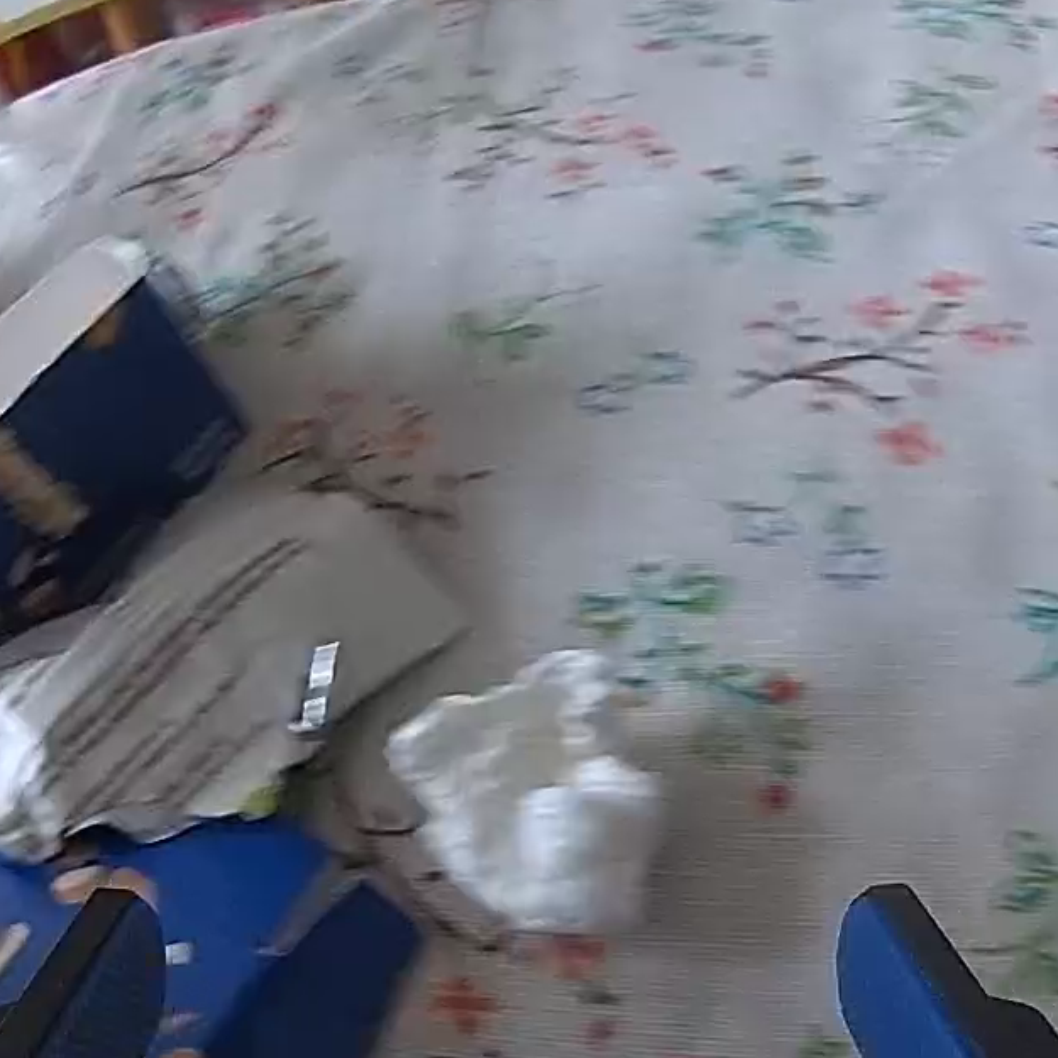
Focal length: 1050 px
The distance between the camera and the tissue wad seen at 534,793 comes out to 6.2 in.
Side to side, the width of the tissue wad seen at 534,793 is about 1.5 in.
